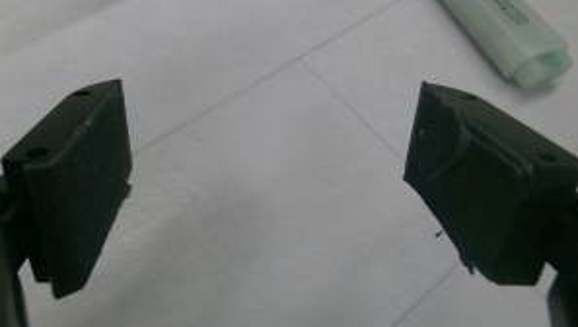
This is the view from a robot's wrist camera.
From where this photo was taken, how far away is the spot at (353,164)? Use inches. Approx. 5.9 in
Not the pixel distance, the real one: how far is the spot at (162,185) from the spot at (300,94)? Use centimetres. Approx. 6.2 cm
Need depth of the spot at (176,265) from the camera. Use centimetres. Approx. 12.6 cm
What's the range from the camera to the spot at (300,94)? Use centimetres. Approx. 16.2 cm
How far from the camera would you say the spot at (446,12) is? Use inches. Approx. 7.6 in
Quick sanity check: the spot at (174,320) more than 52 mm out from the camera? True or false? True
